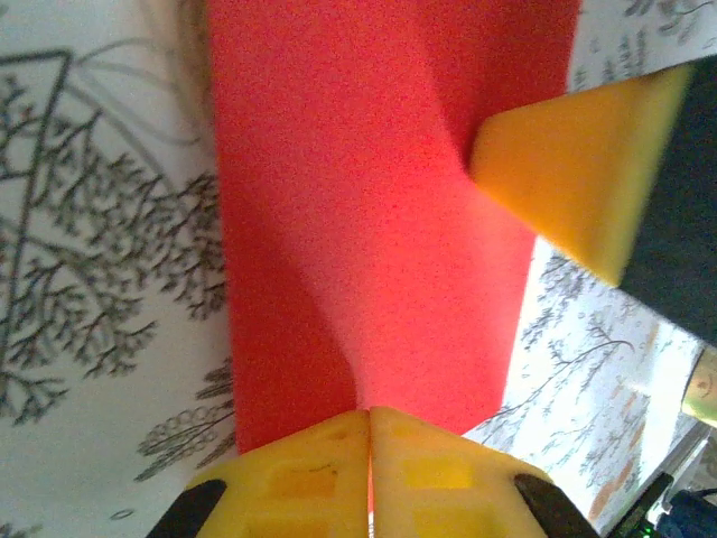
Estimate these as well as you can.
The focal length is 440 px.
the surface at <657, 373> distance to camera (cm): 28.8
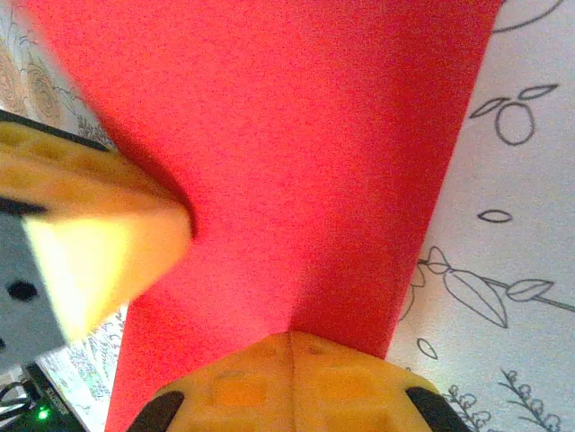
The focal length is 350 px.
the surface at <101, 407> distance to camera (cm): 27.1
